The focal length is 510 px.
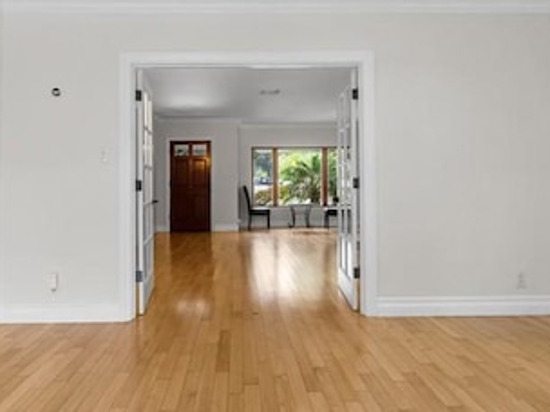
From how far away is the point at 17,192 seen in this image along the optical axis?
3.81 m

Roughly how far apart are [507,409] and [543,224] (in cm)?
207

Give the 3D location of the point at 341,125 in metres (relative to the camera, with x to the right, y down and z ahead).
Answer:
(0.63, -0.79, 4.93)

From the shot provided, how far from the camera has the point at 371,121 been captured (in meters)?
4.00

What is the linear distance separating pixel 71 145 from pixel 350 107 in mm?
2321

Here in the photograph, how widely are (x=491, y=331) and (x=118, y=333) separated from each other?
259 centimetres

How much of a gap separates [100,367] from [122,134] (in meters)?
1.73

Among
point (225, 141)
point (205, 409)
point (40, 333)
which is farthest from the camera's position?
point (225, 141)

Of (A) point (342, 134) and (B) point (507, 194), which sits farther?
(A) point (342, 134)

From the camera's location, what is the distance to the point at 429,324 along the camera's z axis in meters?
3.85

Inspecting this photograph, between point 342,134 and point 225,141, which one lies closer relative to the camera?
point 342,134

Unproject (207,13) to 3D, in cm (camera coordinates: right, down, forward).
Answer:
(-53, -150, 387)

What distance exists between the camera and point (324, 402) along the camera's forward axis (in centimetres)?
252

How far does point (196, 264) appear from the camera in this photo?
22.1ft

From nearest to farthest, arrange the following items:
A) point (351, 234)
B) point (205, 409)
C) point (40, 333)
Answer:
point (205, 409) < point (40, 333) < point (351, 234)

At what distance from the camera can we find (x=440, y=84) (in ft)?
13.1

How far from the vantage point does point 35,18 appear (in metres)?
3.77

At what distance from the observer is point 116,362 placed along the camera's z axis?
120 inches

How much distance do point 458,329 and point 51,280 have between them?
118 inches

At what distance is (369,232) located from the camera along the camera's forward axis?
402 cm

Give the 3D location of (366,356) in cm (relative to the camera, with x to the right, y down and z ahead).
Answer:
(54, 89, 316)

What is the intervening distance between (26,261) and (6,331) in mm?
515
